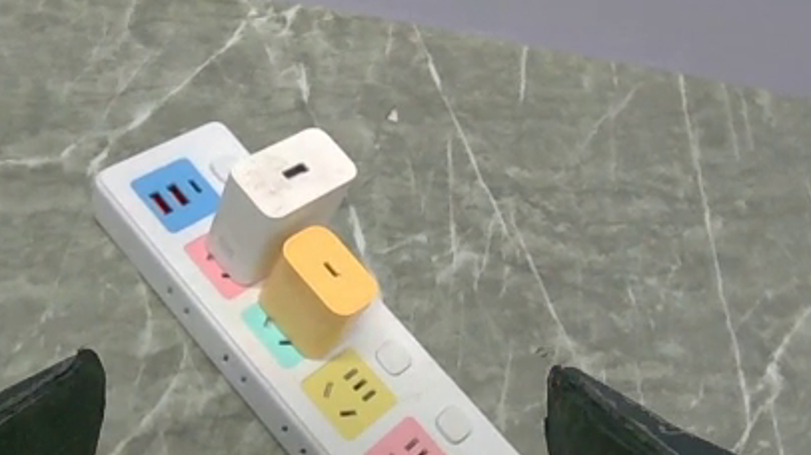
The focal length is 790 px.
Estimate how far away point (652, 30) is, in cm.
59.9
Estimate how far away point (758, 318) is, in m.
0.518
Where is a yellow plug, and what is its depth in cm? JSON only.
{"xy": [318, 286], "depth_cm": 32.5}
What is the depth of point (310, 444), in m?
0.338
